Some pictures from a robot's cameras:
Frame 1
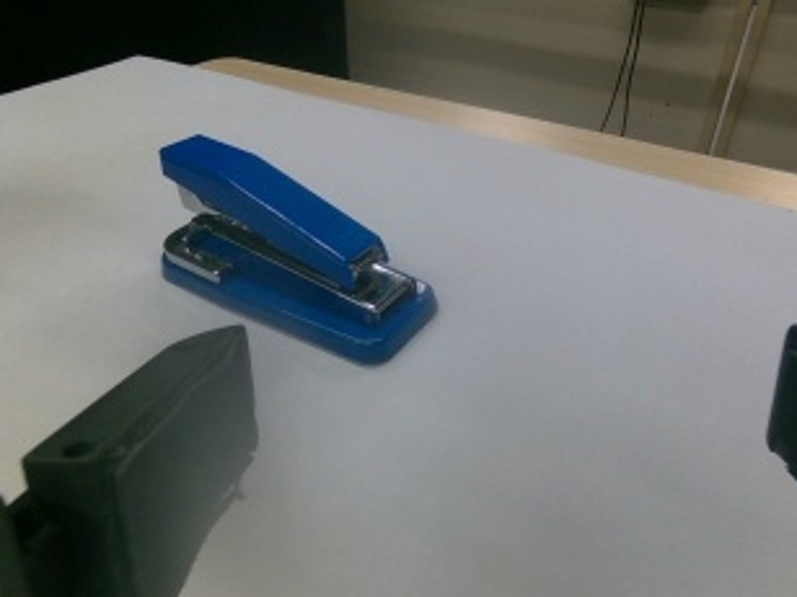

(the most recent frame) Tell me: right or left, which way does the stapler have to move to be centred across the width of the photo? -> right
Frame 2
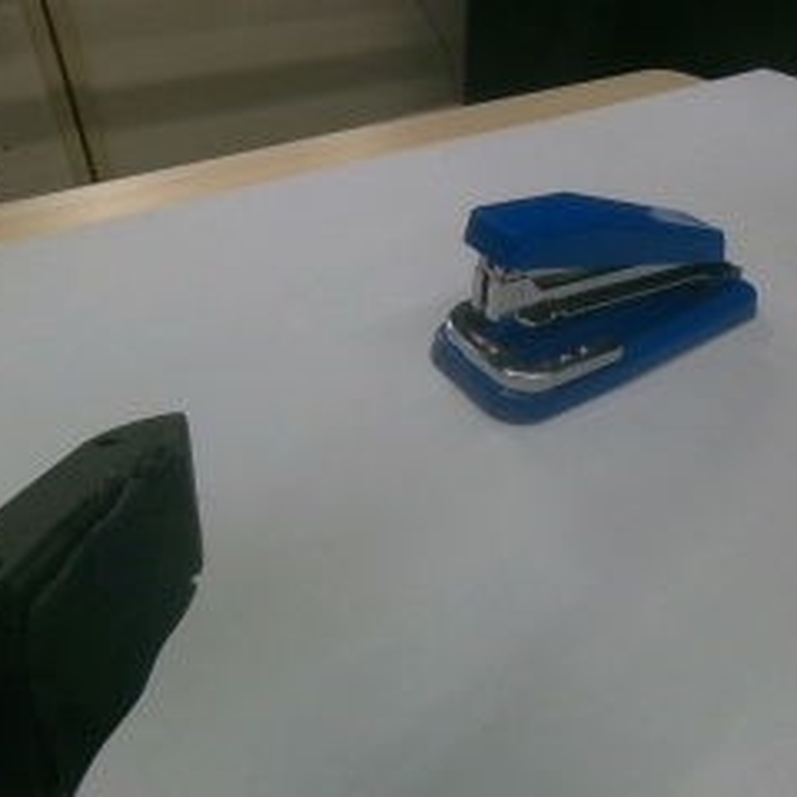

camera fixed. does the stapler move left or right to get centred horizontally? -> left
